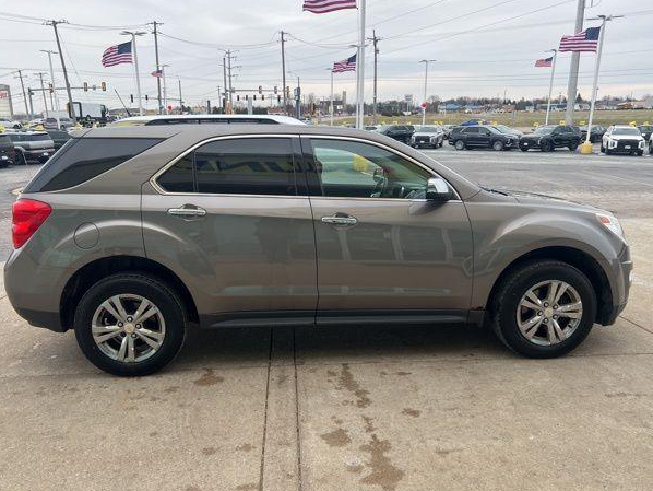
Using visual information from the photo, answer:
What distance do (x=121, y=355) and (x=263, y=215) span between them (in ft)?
4.62

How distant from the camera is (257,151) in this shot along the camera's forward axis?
12.5 ft

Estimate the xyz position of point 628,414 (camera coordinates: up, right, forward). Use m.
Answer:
(-1.03, 1.84, 3.30)

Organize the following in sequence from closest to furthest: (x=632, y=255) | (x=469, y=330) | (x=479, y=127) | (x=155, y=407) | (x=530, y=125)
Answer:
(x=155, y=407), (x=469, y=330), (x=632, y=255), (x=479, y=127), (x=530, y=125)

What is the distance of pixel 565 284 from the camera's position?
3.96 m

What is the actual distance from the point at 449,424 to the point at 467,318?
1.01 metres

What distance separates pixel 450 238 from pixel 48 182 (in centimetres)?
281

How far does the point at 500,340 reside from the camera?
4307 mm

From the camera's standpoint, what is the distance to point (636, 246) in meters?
7.66

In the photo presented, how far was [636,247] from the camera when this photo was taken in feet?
24.9

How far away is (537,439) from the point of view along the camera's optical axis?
10.0 ft

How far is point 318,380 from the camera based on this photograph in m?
3.77

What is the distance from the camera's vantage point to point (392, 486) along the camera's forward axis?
2676 millimetres

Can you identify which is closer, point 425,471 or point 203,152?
point 425,471

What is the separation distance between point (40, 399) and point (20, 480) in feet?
2.99

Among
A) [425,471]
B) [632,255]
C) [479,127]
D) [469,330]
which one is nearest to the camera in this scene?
[425,471]

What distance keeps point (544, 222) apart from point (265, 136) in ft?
6.90

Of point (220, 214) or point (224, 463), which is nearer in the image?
point (224, 463)

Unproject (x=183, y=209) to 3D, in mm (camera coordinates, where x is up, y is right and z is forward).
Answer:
(243, -962, 3642)

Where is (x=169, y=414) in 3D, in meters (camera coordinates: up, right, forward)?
(-1.05, -0.98, 3.34)

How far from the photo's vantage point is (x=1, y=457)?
9.58ft

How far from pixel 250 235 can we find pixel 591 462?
7.91 feet
